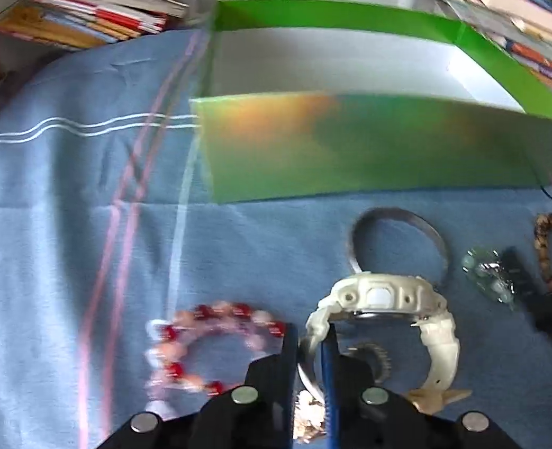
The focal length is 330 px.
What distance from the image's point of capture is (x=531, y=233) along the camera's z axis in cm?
18.5

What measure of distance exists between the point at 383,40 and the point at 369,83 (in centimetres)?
7.1

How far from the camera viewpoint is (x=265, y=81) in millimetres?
280

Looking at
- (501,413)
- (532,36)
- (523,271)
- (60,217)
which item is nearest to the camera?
(501,413)

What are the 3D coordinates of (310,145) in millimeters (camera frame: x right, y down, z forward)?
(17, -41, 164)

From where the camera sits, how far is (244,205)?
0.20 meters

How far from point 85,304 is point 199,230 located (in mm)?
79

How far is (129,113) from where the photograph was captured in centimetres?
26.3

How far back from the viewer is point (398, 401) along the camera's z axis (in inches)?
2.70

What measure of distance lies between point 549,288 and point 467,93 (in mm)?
238

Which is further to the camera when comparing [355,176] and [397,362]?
[355,176]

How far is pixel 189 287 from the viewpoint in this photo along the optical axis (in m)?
0.16

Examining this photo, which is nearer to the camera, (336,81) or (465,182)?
(465,182)

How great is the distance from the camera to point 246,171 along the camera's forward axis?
0.574 ft

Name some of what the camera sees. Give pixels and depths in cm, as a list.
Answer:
- white watch (381, 306): 10.7 cm
- black watch (551, 316): 13.5 cm
- blue striped cloth (43, 232): 18.2 cm

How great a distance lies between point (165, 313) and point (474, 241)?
0.19 meters

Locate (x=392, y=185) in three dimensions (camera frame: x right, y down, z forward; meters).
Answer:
(0.074, -0.026, 0.197)

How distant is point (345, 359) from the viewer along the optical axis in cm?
9.3
